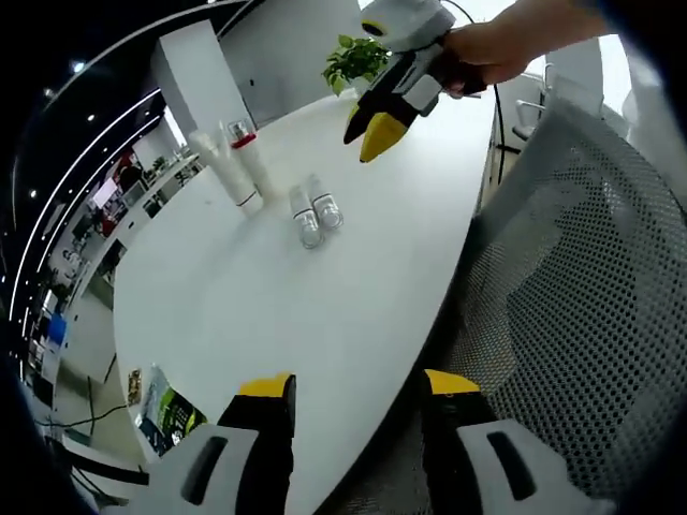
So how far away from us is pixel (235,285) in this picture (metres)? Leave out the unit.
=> 0.265
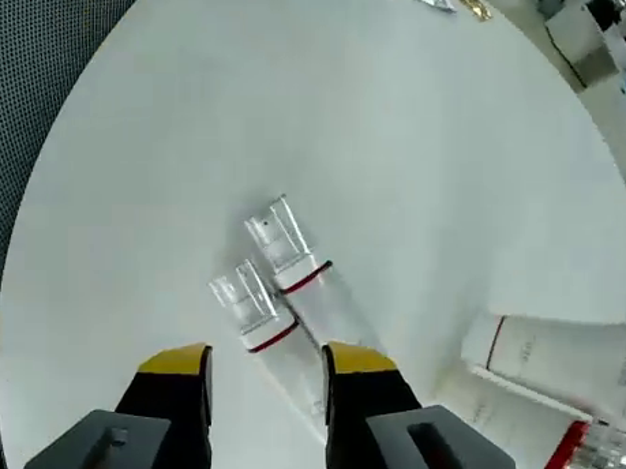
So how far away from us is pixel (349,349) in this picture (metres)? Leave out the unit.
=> 0.102
